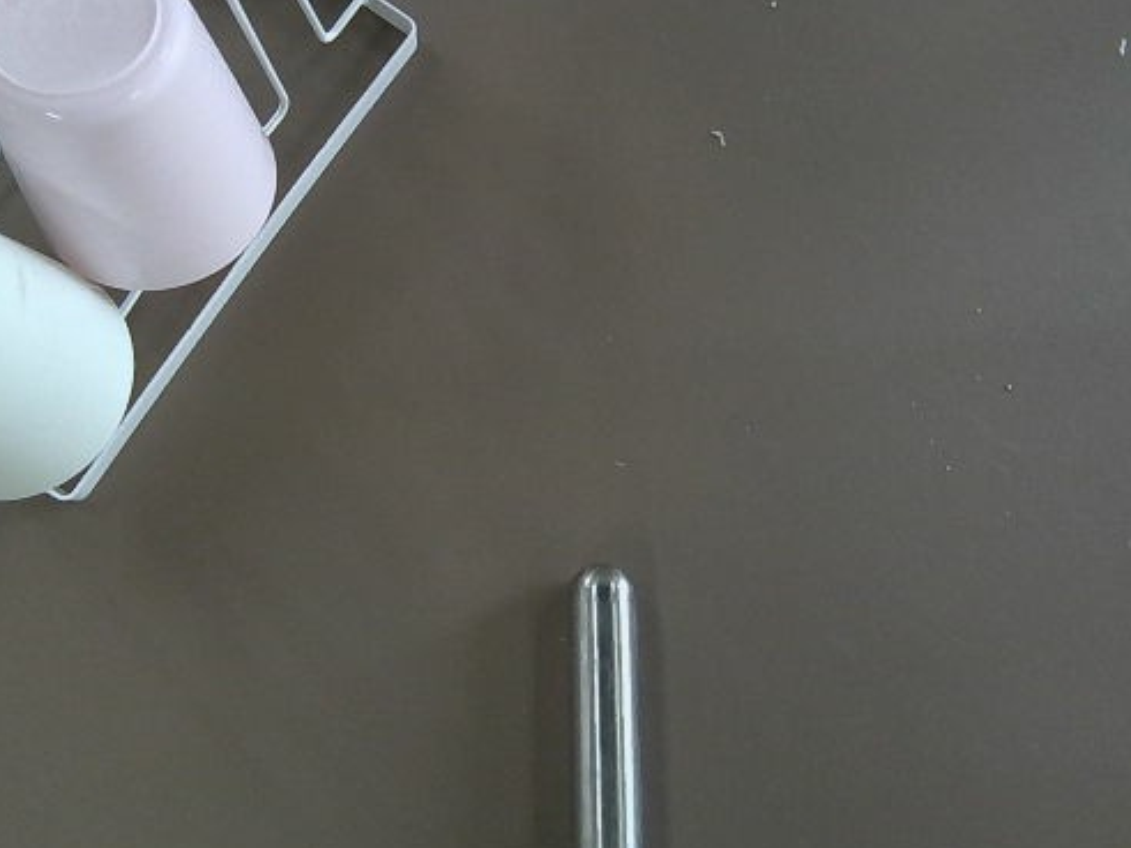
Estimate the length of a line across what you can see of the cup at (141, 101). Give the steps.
Real span ≈ 6.3 cm
Edge pixels: (14, 172), (219, 58)
Apparent span = √((219 - 14)² + (172 - 58)²) = 235 px
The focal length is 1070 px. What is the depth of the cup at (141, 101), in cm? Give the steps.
Depth = focal length · real span / apparent span = 1070 · 6.3 / 235 = 28.7 cm
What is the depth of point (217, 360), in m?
0.418
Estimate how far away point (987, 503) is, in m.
0.412
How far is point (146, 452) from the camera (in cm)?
41.1
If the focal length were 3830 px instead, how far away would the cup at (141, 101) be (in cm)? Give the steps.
Depth = focal length · real span / apparent span = 3830 · 6.3 / 235 = 102.7 cm
